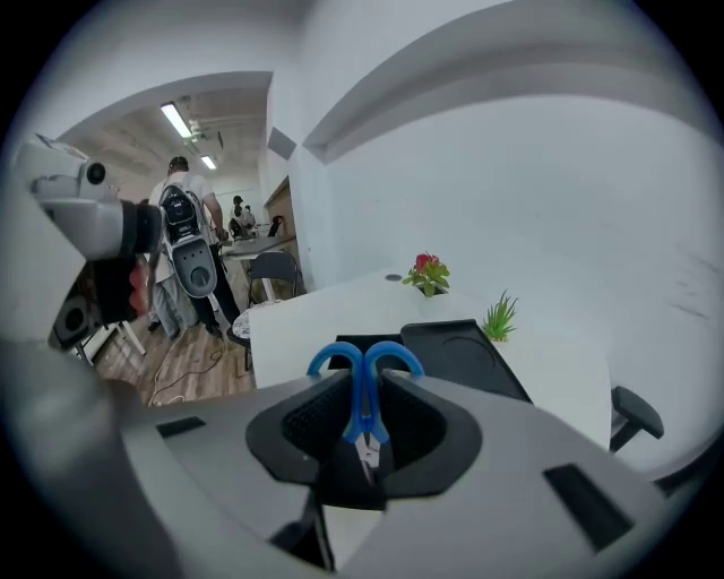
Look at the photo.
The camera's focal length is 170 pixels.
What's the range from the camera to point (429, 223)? 54.0 cm.
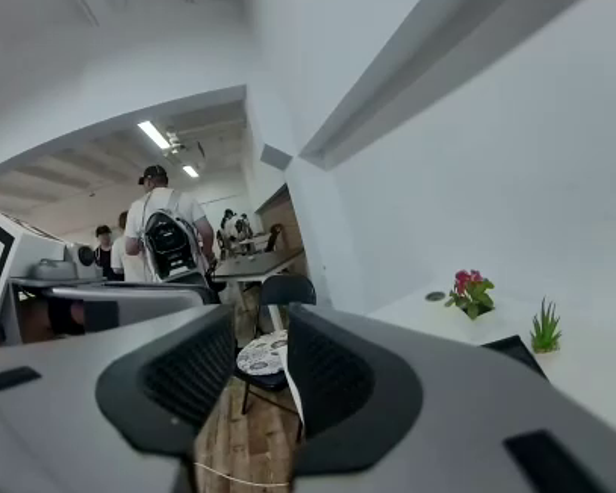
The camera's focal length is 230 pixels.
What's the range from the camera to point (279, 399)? 132.3 cm.
